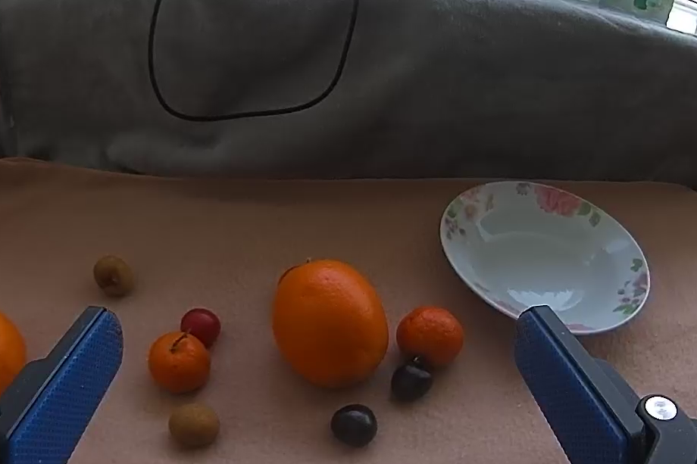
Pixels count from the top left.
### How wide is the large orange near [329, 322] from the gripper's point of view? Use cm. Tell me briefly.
Just about 6.2 centimeters.

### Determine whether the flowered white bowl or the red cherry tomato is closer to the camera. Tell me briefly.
Pretty sure it's the red cherry tomato.

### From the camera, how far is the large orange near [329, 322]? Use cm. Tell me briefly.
Roughly 23.9 centimeters from the viewpoint.

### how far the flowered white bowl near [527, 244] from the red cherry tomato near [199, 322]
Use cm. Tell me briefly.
About 27.0 centimeters apart.

